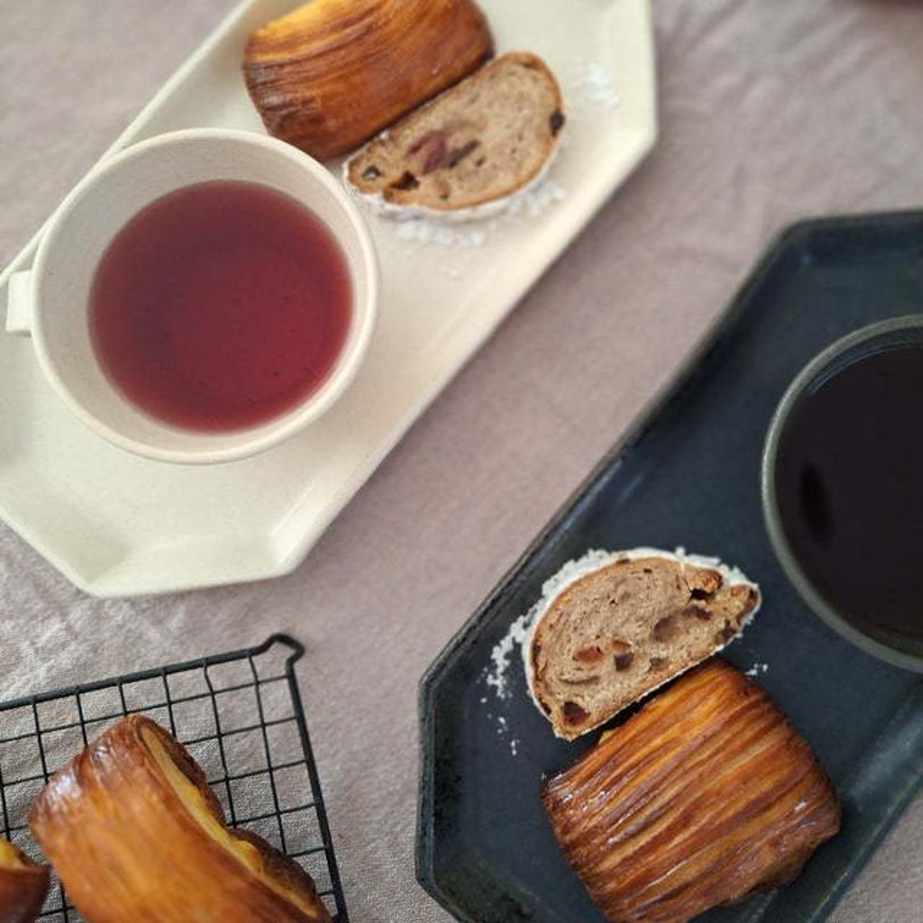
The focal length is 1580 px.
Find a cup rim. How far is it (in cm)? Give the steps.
Location: (264, 429)
Endpoints: (209, 463), (235, 129)
Span in pixels = √((235 - 209)² + (463 - 129)²) = 335 px
True span ≈ 8.9 cm
Distance = focal length · true span / span in pixels = 1580 · 8.9 / 335 = 42.0 cm
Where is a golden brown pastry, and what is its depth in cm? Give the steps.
Location: (692, 801)
Endpoints: (568, 858), (808, 749)
Span in pixels = √((808 - 568)² + (858 - 749)²) = 264 px
True span ≈ 7.3 cm
Distance = focal length · true span / span in pixels = 1580 · 7.3 / 264 = 43.7 cm
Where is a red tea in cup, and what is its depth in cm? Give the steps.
Location: (219, 305)
Endpoints: (95, 354), (343, 255)
Span in pixels = √((343 - 95)² + (354 - 255)²) = 267 px
True span ≈ 7.5 cm
Distance = focal length · true span / span in pixels = 1580 · 7.5 / 267 = 44.4 cm
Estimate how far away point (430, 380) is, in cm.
46.2
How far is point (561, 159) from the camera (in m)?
0.477
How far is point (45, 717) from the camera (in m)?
0.479
